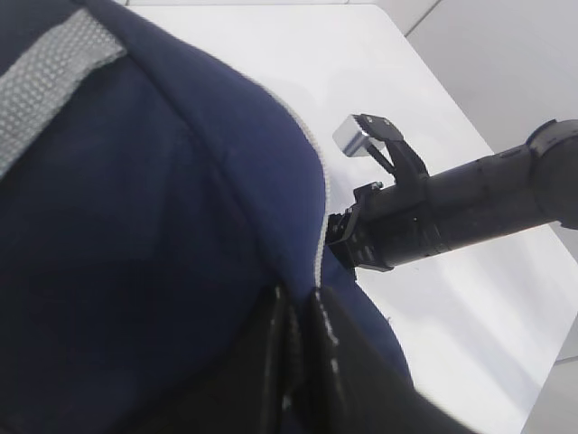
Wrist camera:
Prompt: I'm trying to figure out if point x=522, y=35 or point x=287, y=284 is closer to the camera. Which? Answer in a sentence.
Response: For point x=522, y=35 versus point x=287, y=284, closer to the camera is point x=287, y=284.

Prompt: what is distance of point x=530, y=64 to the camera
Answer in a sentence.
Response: The depth of point x=530, y=64 is 76.3 centimeters.

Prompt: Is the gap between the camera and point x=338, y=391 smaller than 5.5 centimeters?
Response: nope

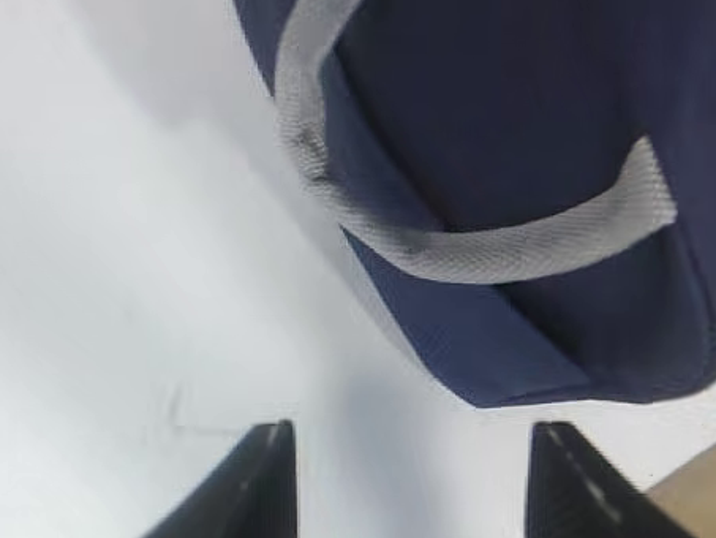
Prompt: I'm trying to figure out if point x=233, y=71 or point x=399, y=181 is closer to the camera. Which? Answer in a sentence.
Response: For point x=233, y=71 versus point x=399, y=181, closer to the camera is point x=399, y=181.

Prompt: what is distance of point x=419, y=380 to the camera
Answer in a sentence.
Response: The depth of point x=419, y=380 is 38.9 centimeters.

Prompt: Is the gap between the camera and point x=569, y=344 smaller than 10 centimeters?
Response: nope

